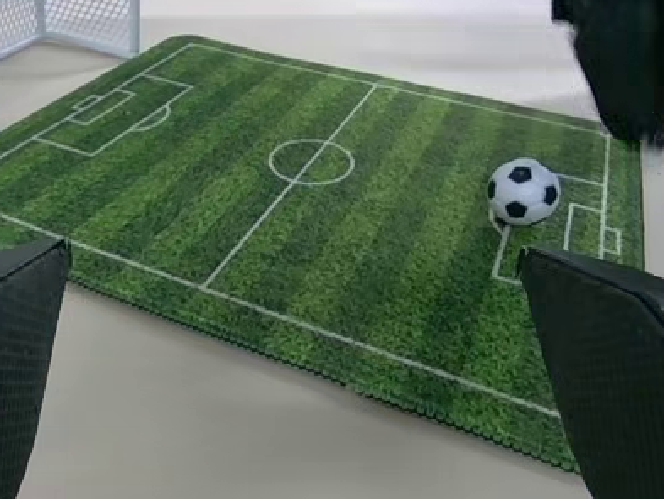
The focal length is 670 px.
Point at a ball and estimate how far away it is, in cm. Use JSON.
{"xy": [524, 188], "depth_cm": 22.1}
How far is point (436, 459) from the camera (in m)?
0.149
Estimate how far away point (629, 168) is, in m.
0.262
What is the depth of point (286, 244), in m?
0.213
